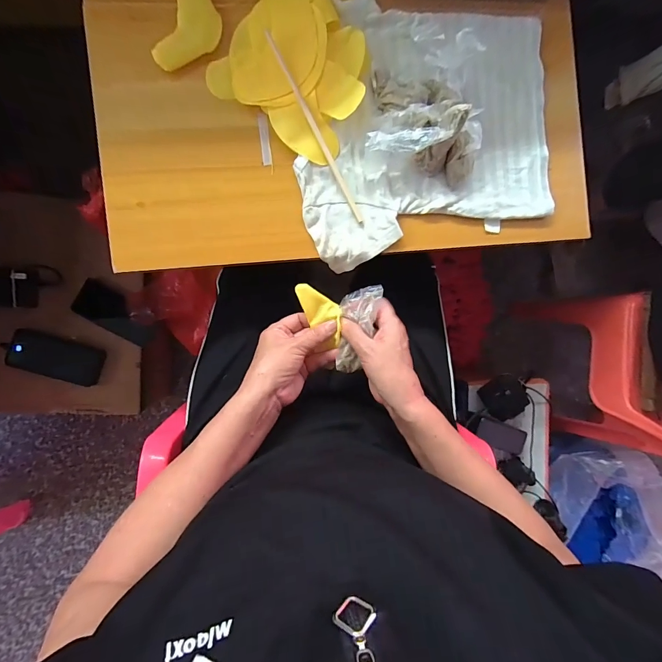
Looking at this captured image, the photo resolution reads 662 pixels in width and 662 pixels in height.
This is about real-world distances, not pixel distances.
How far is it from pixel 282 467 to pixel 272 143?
0.358 meters

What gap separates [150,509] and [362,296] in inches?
11.66

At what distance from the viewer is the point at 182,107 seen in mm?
395

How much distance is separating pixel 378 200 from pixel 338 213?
0.170ft

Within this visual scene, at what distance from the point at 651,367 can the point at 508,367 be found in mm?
339

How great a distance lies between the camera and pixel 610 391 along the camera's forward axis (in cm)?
68.8

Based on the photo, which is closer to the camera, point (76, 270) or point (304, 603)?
point (304, 603)

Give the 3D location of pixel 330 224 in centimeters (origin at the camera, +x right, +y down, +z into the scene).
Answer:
(0.0, -12.8, 41.1)

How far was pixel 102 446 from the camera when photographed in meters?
0.867

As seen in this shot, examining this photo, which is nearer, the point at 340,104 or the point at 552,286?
the point at 340,104

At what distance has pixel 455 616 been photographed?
17.8 cm

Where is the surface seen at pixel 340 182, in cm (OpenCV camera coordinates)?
(1.1, -17.6, 40.8)

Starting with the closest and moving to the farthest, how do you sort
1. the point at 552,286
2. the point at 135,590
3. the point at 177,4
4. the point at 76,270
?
the point at 135,590 < the point at 177,4 < the point at 76,270 < the point at 552,286

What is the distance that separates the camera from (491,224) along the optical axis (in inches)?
17.33

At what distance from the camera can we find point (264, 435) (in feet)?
1.211

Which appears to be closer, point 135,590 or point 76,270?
point 135,590

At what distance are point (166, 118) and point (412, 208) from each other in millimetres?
305

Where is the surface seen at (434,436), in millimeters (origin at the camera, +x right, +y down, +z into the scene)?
(106, 108, 351)

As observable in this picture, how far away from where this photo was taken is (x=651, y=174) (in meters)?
0.704

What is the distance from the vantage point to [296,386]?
0.391 m

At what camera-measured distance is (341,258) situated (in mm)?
418

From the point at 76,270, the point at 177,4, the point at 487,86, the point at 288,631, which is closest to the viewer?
the point at 288,631

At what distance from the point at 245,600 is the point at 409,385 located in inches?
8.96
